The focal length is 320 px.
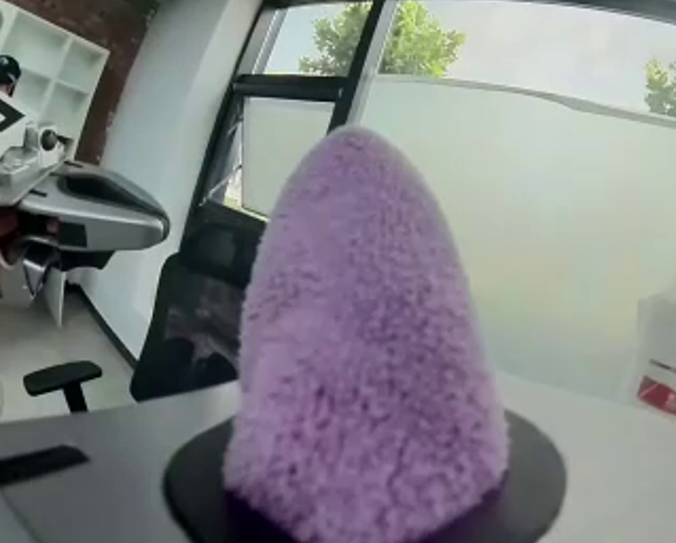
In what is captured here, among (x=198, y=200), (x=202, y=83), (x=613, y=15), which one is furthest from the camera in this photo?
(x=198, y=200)

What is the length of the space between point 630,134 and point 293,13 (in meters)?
2.16

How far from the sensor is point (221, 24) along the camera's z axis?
5.257 ft

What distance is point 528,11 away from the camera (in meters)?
1.03

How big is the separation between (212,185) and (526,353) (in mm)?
2026

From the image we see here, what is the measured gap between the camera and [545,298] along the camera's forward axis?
1.14 meters

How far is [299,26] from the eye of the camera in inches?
68.31

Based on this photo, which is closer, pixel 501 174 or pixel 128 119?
pixel 501 174

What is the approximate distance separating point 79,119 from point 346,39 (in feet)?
6.62

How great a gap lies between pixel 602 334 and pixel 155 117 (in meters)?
2.75

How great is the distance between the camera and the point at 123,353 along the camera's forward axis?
207.3 centimetres

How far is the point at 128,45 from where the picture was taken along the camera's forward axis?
6.772 feet

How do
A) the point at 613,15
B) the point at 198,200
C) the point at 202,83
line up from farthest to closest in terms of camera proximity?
the point at 198,200
the point at 202,83
the point at 613,15

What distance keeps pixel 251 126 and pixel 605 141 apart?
201.7 cm

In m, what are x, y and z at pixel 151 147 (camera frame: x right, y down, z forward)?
(-1.260, -0.766, 1.885)

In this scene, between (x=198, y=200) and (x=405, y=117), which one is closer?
(x=405, y=117)

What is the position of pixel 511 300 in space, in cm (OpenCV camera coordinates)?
(69.5, 13.8, 120.6)

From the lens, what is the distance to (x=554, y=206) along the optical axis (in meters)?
1.09

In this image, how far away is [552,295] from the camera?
3.687 feet

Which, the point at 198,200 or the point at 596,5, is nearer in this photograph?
the point at 596,5

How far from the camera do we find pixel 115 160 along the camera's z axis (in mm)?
2197

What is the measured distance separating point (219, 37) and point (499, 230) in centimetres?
199.4

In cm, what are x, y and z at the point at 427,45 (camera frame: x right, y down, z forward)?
(43.7, -111.9, 130.3)
